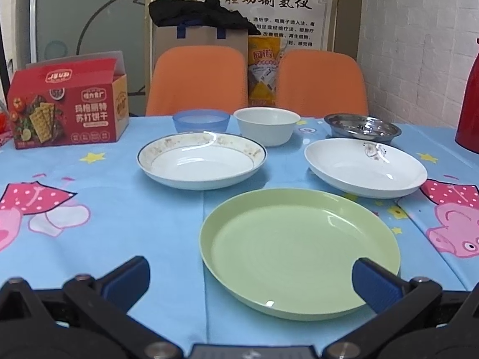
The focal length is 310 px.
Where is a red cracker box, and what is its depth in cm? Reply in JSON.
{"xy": [64, 101], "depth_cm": 45.8}
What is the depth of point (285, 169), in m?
0.443
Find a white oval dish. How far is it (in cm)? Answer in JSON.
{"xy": [196, 161], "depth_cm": 44.4}
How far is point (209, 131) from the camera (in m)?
0.488
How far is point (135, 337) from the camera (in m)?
0.063
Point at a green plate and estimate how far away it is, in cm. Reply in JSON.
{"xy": [285, 250], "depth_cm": 27.9}
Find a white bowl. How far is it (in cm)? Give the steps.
Position in the image: (266, 126)
Endpoints: (238, 122), (293, 130)
Apparent span = √((293 − 238)² + (130 − 122)²) = 56 px
Real span ≈ 9.0 cm
Distance = focal length × real span / apparent span = 310 × 9.0 / 56 = 49.8 cm
